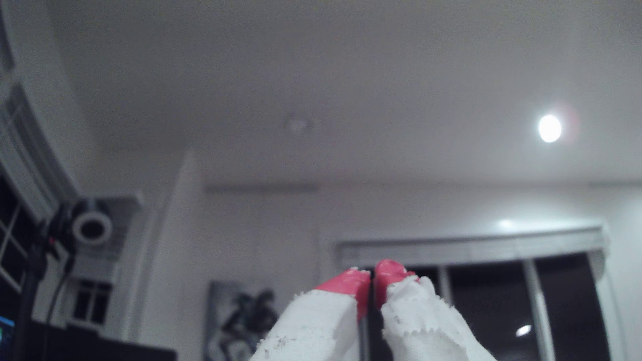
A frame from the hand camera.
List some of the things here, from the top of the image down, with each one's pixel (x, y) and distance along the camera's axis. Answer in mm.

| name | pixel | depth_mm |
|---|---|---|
| recessed ceiling light | [296, 125] | 1952 |
| recessed ceiling light | [550, 129] | 1886 |
| white window blind | [364, 253] | 2045 |
| window | [494, 298] | 1872 |
| window | [90, 306] | 1538 |
| framed picture | [238, 318] | 1844 |

